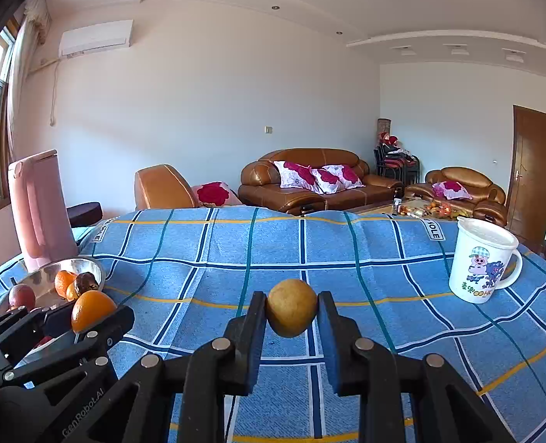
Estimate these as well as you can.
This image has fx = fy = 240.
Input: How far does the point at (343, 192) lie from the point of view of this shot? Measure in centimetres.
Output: 258.1 cm
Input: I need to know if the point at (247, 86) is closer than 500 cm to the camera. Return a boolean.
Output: true
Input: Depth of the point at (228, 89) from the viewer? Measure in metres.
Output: 2.406 m
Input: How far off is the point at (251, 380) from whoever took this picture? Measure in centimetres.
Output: 6.7 cm
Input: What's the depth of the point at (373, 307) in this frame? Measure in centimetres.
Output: 24.6 cm
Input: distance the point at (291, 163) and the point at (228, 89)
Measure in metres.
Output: 1.155 m
